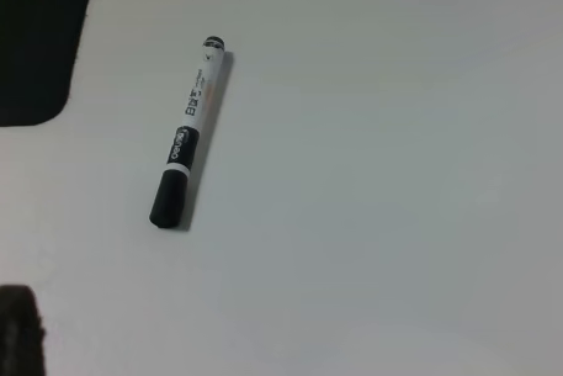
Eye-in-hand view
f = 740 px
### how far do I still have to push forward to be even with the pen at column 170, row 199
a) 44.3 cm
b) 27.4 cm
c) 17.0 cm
b) 27.4 cm

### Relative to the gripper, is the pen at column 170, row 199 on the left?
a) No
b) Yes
b) Yes

